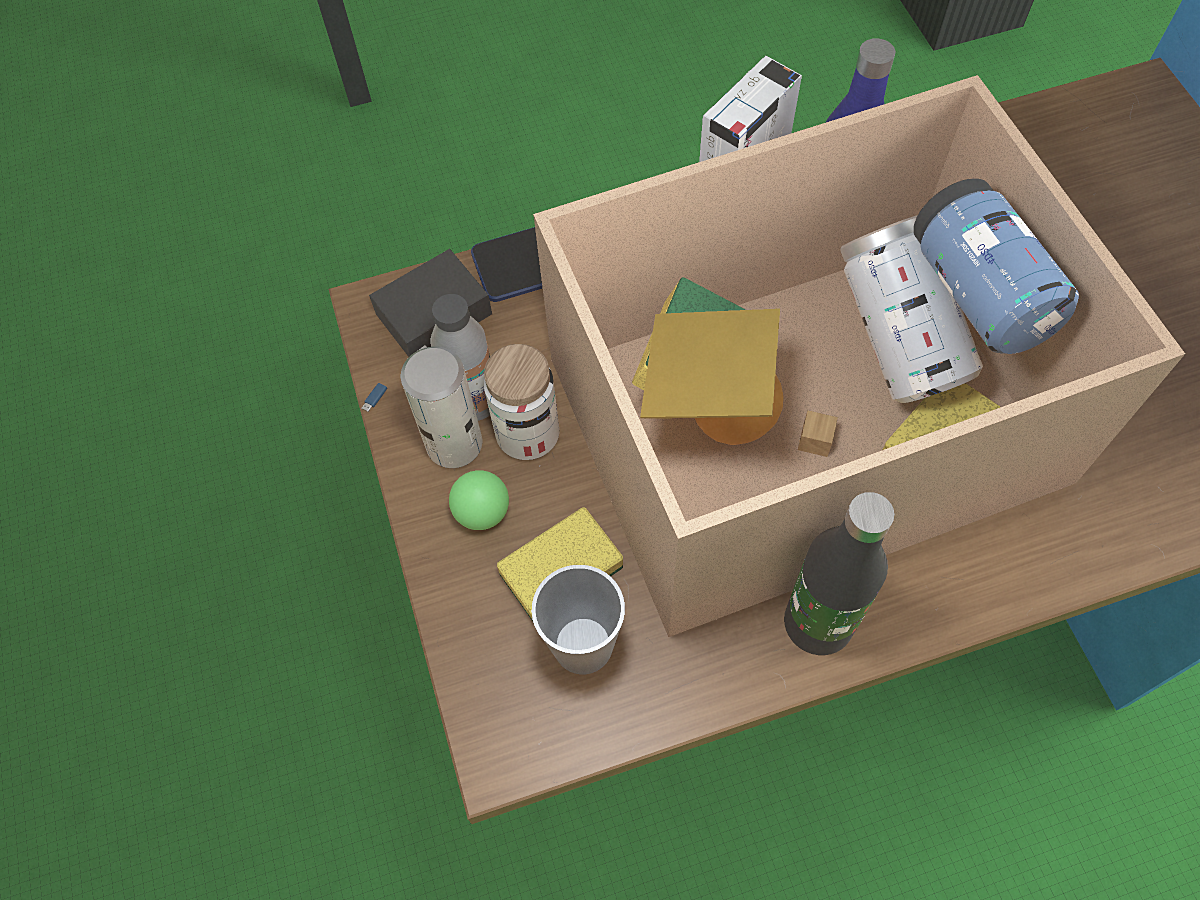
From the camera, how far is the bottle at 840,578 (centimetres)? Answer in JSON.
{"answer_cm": 78.6}
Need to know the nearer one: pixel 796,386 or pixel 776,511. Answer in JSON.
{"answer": "pixel 776,511"}
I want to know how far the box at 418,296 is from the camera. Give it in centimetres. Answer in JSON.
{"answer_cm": 106.0}
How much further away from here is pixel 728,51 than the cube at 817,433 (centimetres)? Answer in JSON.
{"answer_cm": 145.2}
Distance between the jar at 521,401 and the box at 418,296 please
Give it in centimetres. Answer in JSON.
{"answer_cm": 21.1}
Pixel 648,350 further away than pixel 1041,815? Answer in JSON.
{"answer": false}
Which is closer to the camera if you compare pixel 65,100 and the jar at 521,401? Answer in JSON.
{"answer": "jar at 521,401"}
